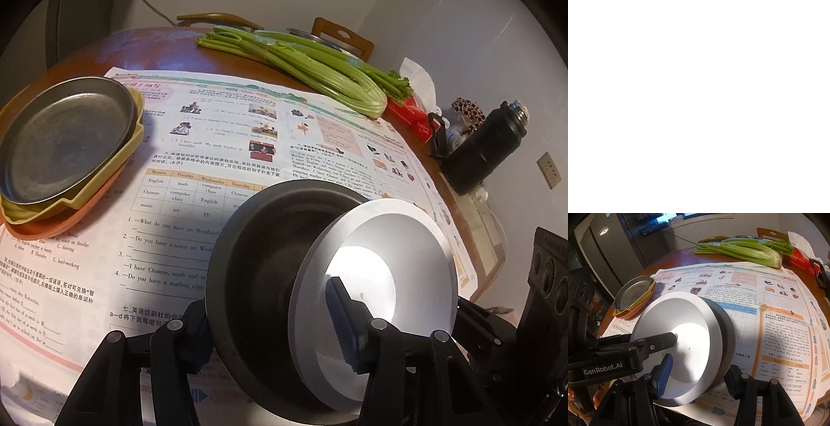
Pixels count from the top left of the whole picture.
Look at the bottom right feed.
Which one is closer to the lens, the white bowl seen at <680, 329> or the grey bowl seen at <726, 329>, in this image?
The grey bowl

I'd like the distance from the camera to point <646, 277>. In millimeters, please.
281 millimeters

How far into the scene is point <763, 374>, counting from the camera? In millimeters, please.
101 millimeters

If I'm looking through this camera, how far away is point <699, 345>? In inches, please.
4.6 inches

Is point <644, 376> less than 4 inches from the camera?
Yes

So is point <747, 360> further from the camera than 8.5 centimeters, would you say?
Yes

